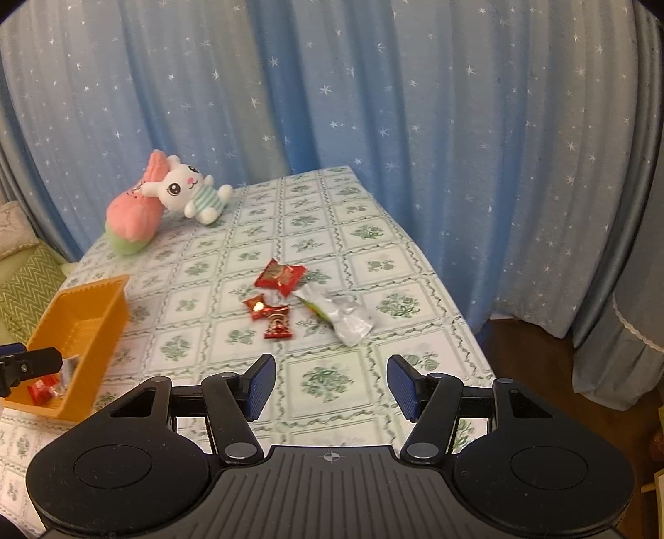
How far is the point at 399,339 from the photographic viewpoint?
34.5cm

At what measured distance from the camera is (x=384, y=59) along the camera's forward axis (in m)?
0.656

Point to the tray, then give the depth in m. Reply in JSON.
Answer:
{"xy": [96, 307], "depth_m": 0.451}

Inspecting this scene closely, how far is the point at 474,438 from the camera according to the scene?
0.226 meters

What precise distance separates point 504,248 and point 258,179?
85.4 centimetres

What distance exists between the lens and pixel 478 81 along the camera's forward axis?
58.7 centimetres

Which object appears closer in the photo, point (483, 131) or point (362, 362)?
point (362, 362)

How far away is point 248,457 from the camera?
0.055 metres

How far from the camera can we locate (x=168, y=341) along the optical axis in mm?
397

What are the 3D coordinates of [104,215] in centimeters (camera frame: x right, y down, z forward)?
(-95.3, -30.2, 102.8)

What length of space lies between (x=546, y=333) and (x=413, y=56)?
122.2 cm

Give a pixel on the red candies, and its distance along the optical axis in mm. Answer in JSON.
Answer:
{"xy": [278, 326], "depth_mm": 373}

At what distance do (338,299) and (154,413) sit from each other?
1.064ft

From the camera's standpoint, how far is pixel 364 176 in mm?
858

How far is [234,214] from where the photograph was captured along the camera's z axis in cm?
66.7

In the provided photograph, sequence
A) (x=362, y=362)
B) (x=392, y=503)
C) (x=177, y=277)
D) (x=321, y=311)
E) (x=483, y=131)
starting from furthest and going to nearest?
(x=483, y=131) → (x=177, y=277) → (x=321, y=311) → (x=362, y=362) → (x=392, y=503)

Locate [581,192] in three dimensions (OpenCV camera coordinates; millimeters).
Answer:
(828, -314, 741)

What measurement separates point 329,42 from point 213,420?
84.2 cm

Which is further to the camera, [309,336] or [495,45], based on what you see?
[495,45]
